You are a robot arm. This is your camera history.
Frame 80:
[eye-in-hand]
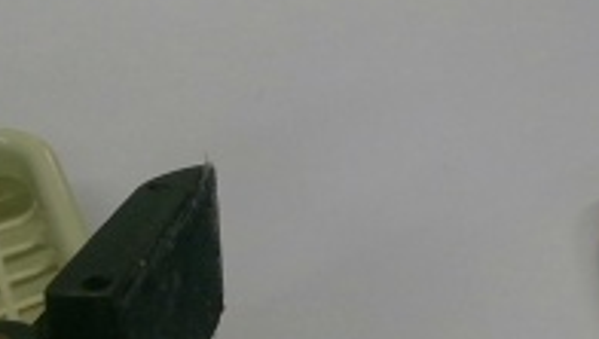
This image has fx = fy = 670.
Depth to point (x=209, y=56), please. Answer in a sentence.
The camera is 11.5 inches from point (x=209, y=56).

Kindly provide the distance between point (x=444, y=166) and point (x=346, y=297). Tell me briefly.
Looks like 2.8 inches.

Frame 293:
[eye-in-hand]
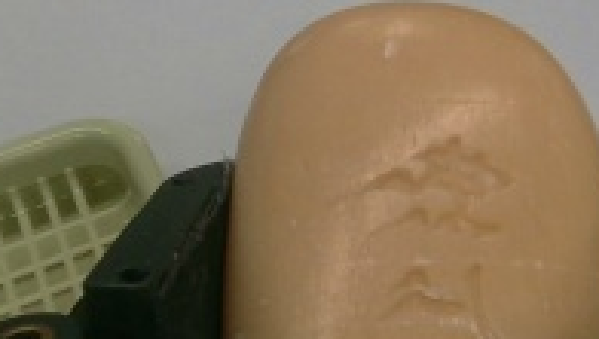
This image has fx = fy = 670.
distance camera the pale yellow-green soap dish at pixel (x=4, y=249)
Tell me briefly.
Around 8.3 inches.

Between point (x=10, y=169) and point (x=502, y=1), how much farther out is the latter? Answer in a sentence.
It's 3.4 inches deeper.

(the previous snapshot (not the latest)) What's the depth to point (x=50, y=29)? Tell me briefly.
11.7 inches.

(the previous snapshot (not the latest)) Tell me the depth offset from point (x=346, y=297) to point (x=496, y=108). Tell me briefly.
Roughly 2.4 inches.

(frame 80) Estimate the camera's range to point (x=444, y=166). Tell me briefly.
Depth: 10.1 inches.

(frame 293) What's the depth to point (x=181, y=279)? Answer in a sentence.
That's 2.9 inches.

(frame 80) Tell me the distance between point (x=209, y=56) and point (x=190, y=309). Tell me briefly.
About 8.4 inches apart.

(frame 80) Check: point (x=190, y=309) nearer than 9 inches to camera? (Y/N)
Y

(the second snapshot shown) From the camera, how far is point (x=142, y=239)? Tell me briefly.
Looks like 3.1 inches.

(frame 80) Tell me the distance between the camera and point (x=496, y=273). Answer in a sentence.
That's 8.9 inches.

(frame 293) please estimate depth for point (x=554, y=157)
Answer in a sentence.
It's roughly 3.3 inches from the lens.

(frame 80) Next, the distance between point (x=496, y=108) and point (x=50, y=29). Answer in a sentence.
The distance is about 7.7 inches.

